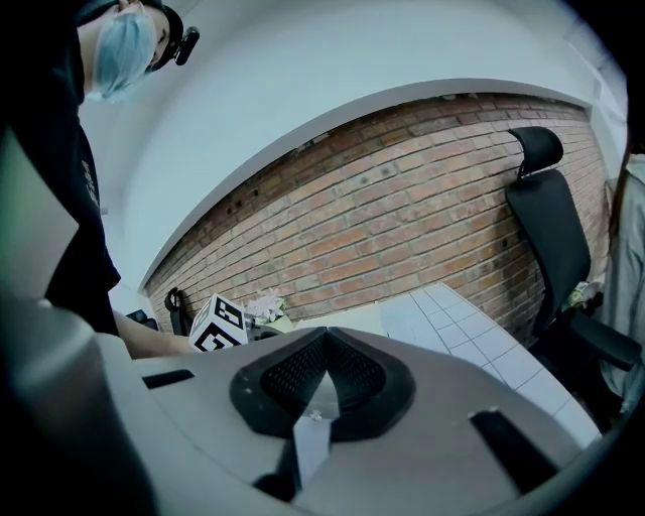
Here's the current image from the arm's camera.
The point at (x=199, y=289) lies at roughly 89 cm from the camera.
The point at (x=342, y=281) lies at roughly 60 cm from the camera.
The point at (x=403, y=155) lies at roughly 47 cm from the camera.
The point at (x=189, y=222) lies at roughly 69 cm from the camera.
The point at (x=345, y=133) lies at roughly 51 cm from the camera.
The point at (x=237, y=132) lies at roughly 48 cm from the camera.
